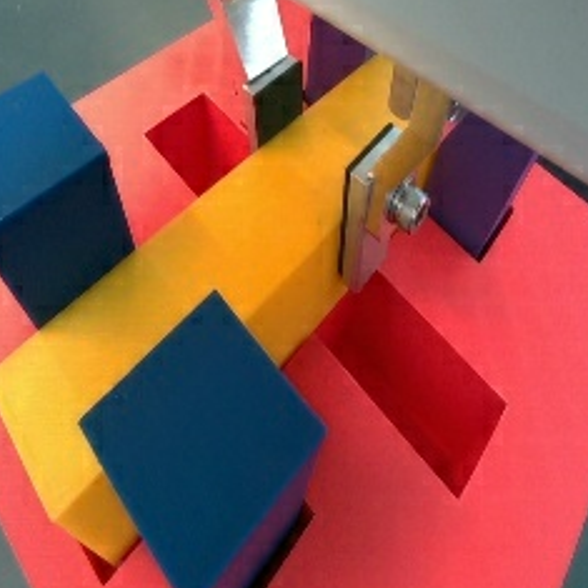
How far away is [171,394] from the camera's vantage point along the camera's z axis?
7.2cm

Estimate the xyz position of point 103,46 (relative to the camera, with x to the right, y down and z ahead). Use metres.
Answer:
(-0.136, -0.132, 0.279)

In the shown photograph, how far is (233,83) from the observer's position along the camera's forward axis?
7.55 inches

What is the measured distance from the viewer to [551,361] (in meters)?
0.143

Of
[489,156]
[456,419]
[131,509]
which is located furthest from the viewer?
[456,419]

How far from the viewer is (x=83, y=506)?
3.30 inches

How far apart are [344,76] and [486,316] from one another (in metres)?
0.095

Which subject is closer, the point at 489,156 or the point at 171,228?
the point at 171,228

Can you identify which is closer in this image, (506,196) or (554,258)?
(506,196)

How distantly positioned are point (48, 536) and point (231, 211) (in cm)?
8.6

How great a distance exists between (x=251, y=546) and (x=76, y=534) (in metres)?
0.045

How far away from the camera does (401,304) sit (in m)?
0.152

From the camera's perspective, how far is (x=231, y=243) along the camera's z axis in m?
0.114

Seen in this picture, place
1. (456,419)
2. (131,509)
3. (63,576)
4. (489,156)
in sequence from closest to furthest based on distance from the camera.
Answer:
(131,509) → (63,576) → (489,156) → (456,419)

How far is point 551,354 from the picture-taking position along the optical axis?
0.473 ft

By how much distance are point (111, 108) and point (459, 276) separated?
162mm

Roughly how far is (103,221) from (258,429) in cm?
5.8

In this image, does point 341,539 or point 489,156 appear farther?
point 489,156

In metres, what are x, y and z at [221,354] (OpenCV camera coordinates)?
(-0.014, 0.009, 0.076)

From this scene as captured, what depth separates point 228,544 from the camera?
0.062 metres

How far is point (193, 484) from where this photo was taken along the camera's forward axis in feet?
0.216

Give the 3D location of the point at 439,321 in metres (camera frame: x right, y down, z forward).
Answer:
(0.055, 0.008, 0.146)
